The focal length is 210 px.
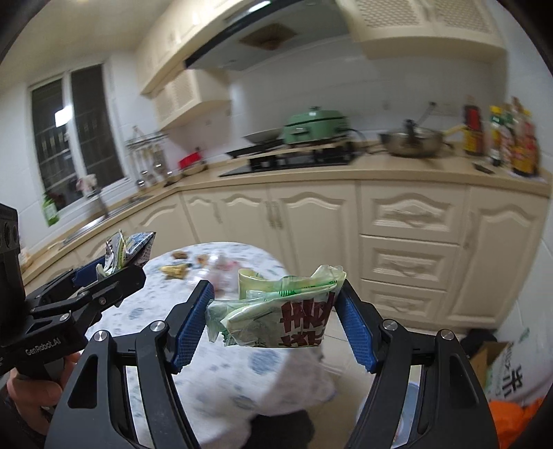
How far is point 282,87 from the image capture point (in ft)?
3.91

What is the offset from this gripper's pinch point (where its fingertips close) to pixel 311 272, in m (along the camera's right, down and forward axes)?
(0.196, 0.190, 0.900)

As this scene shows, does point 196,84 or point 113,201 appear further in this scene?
point 113,201

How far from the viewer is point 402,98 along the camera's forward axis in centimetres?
82.3

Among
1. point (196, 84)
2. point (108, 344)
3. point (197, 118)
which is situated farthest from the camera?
point (197, 118)

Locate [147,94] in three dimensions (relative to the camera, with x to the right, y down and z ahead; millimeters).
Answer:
(-1238, -1320, 1540)

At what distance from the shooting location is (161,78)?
4.379ft

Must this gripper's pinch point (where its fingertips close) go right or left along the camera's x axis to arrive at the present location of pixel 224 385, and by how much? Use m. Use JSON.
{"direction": "left", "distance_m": 0.061}

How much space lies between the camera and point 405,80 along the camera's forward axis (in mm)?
760

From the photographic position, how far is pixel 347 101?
1018 mm

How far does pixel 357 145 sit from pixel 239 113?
966mm

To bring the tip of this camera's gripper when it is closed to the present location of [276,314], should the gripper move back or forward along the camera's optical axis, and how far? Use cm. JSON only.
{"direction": "back", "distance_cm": 3.7}

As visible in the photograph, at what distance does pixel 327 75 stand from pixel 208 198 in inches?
41.01

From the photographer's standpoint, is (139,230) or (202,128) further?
(202,128)

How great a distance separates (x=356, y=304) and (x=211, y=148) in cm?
200.9

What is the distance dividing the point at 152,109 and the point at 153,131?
0.825 ft

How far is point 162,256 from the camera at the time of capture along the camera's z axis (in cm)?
59.6

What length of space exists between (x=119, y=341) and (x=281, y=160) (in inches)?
40.50

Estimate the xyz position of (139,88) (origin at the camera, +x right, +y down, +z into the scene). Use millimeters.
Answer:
(-1276, -1342, 1435)

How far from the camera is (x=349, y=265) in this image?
2.856 feet

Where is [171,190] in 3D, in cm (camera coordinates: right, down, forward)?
(-69.7, -25.5, 135.0)

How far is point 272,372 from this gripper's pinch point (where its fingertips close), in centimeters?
16.8

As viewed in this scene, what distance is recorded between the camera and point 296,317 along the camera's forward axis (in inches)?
3.73

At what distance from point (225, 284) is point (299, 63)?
4.383 feet

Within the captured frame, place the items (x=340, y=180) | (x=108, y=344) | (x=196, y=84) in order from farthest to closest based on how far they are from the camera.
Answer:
(x=196, y=84)
(x=340, y=180)
(x=108, y=344)

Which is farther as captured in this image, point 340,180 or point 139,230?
point 139,230

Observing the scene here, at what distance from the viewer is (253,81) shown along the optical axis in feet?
4.21
